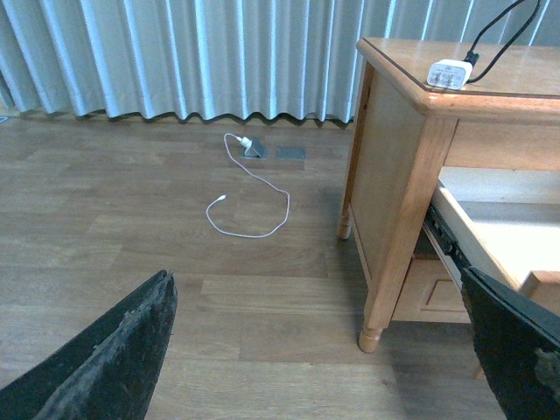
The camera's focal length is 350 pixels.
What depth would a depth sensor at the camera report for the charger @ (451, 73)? About 0.376 m
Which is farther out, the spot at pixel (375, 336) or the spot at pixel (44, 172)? The spot at pixel (44, 172)
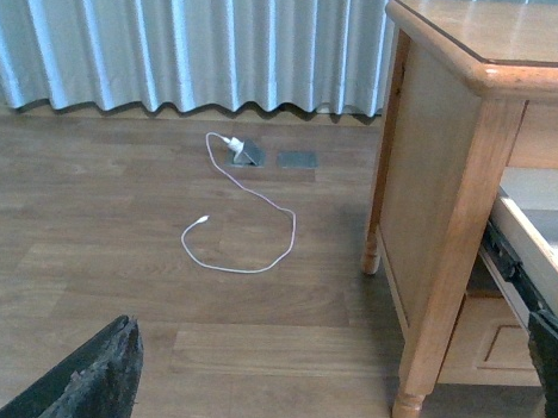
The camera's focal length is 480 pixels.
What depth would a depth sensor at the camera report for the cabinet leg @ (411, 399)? About 0.619 m
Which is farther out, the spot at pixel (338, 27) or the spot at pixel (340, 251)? The spot at pixel (338, 27)
